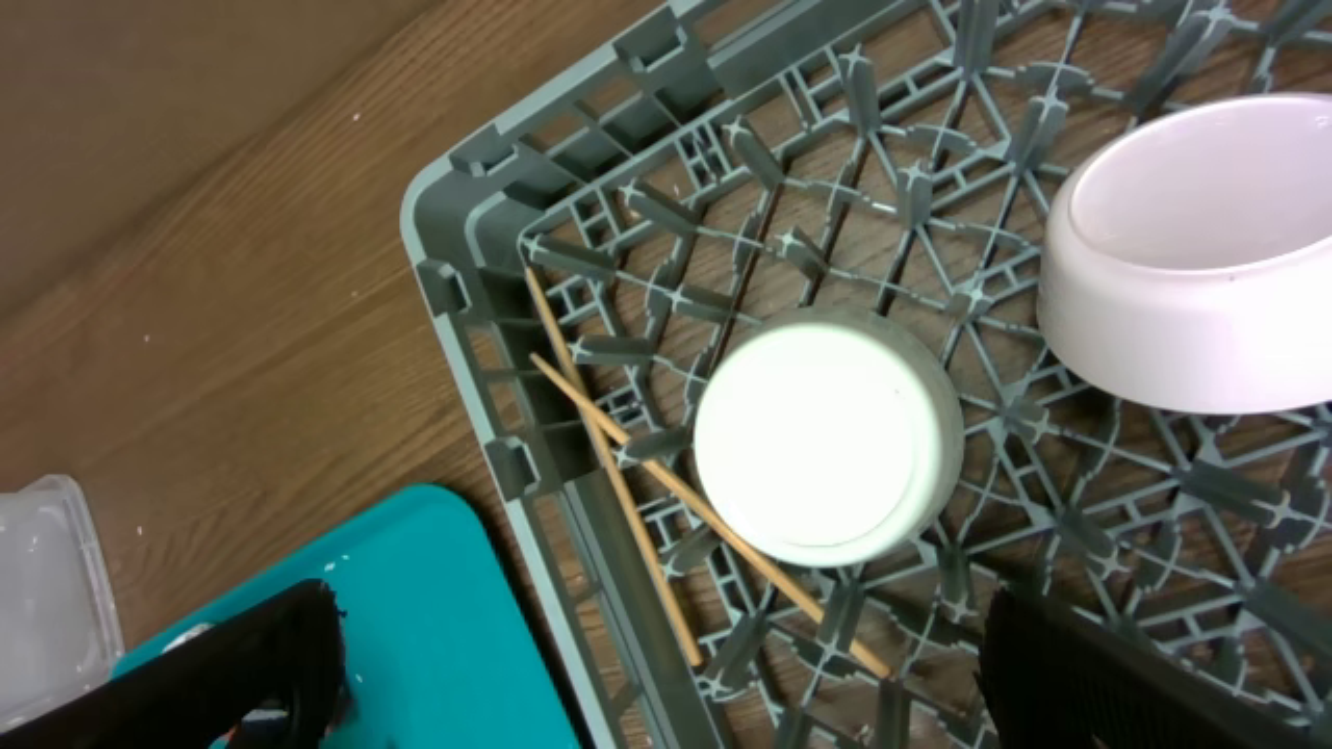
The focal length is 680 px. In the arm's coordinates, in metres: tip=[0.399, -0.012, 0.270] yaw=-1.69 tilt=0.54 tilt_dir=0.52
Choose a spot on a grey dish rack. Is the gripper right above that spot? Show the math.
Grey dish rack: at (798, 152)
Spot straight below the gripper: (817, 461)
Offset right in the image ≈ -0.022 m
Offset up in the image ≈ 0.151 m
Image right, in the arm's axes = (cos(yaw), sin(yaw)) = (cos(-1.69), sin(-1.69)) = (-0.119, -0.993)
Image up, in the arm's axes = (-sin(yaw), cos(yaw)) = (0.993, -0.119)
Move = offset right · image right + offset up · image up = -0.022 · (-0.119, -0.993) + 0.151 · (0.993, -0.119) = (0.153, 0.004) m
Goal = tip + move = (0.399, -0.012) + (0.153, 0.004) = (0.552, -0.008) m
Length of the move = √(0.153² + 0.004²) = 0.153 m
Lined up (within 0.02 m)? 0.153 ≥ 0.02, so no
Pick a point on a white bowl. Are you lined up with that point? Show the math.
White bowl: at (1187, 263)
Spot straight below the gripper: (817, 461)
Offset right in the image ≈ 0.115 m
Offset up in the image ≈ 0.069 m
Image right, in the arm's axes = (cos(yaw), sin(yaw)) = (cos(-1.69), sin(-1.69)) = (-0.119, -0.993)
Image up, in the arm's axes = (-sin(yaw), cos(yaw)) = (0.993, -0.119)
Move = offset right · image right + offset up · image up = 0.115 · (-0.119, -0.993) + 0.069 · (0.993, -0.119) = (0.055, -0.122) m
Goal = tip + move = (0.399, -0.012) + (0.055, -0.122) = (0.454, -0.134) m
Length of the move = √(0.055² + (-0.122)²) = 0.134 m
Lined up (within 0.02 m)? 0.134 ≥ 0.02, so no
